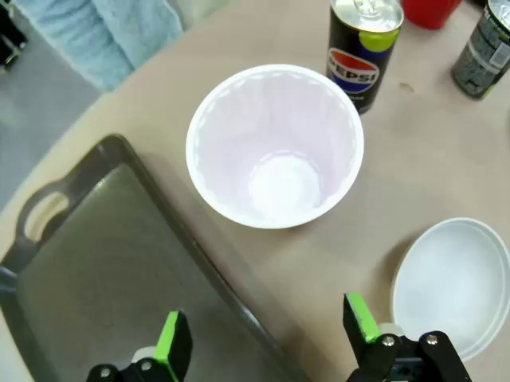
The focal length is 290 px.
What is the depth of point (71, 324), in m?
0.232
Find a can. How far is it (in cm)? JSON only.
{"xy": [363, 25], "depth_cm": 15.6}
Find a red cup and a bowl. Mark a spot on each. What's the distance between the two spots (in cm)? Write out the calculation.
Red cup: pixel (427, 13), depth: about 25.0 cm
Bowl: pixel (275, 138), depth: about 23.1 cm
Gap in the image plane: about 26.2 cm
Depth gap = 25.0 - 23.1 = 1.9 cm
Straight-line distance = sqrt(gap in the image plane^2 + depth gap^2) = sqrt(26.2^2 + 1.9^2) = 26.3 cm
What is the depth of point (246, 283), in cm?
23.2
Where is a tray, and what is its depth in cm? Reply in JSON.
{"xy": [89, 294], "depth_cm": 23.6}
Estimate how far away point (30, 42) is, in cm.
152.8
